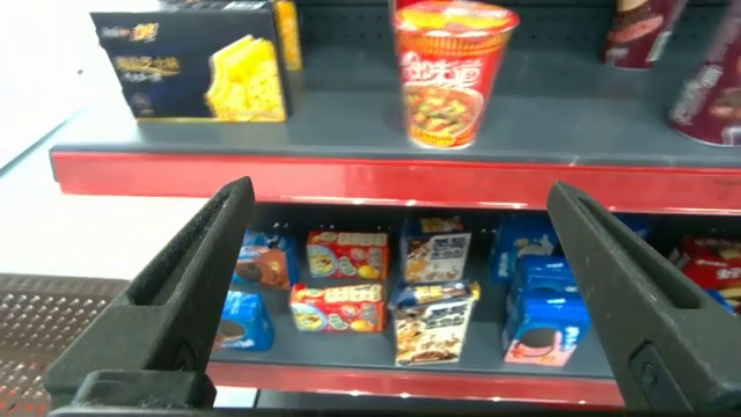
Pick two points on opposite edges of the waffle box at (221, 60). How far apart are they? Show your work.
Real size ≈ 14.8 cm
Edge pixels: (110, 60), (283, 60)
Apparent size = 283 - 110 = 173 px
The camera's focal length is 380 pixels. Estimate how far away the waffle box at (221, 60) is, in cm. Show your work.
Depth = focal length * real size / apparent size = 380 * 14.8 / 173 = 32.5 cm
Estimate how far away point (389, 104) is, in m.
0.384
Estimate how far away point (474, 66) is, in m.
0.266
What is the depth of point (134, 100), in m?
0.345
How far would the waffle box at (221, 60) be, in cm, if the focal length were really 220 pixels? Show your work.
Depth = focal length * real size / apparent size = 220 * 14.8 / 173 = 18.8 cm
